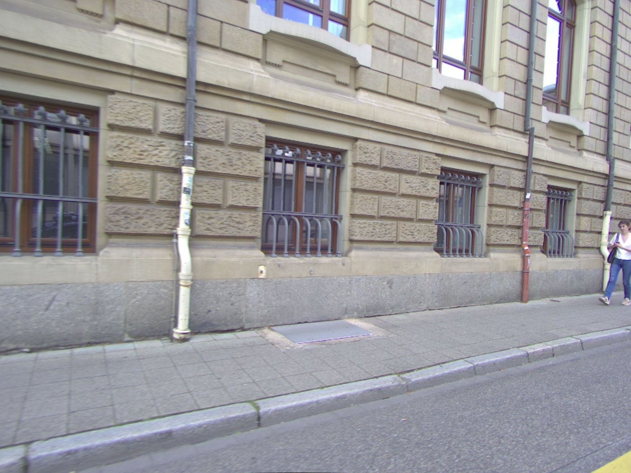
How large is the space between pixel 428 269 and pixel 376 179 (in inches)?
74.2

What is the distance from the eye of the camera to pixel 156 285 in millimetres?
4508

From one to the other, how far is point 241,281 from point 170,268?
0.93 meters

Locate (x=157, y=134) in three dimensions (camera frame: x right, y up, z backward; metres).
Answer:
(-1.87, 1.16, -4.53)

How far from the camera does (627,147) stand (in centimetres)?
1153

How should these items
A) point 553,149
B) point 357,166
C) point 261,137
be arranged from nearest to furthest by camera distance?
point 261,137
point 357,166
point 553,149

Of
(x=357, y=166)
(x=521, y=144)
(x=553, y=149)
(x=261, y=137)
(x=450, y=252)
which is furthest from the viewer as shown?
(x=553, y=149)

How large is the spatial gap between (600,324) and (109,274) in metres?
7.48

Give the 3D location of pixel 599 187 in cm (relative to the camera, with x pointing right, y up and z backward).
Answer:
(723, 121, -1023)

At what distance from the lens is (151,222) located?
14.8ft

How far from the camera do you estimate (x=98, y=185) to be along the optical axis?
170 inches

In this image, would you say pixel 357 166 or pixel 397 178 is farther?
pixel 397 178

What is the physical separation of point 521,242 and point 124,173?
7.78 m

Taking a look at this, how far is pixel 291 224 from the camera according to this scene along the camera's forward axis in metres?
5.98

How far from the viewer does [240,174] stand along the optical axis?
5143mm

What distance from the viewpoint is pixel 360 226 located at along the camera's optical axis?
6255 millimetres

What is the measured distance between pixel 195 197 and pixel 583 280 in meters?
9.98

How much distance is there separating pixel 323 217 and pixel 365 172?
105 centimetres

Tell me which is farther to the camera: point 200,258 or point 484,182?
point 484,182

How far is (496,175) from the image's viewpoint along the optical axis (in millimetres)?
8041

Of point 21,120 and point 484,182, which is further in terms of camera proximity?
point 484,182

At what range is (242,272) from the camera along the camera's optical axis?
509cm

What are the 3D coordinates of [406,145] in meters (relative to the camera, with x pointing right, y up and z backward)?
(1.55, 1.51, -6.79)
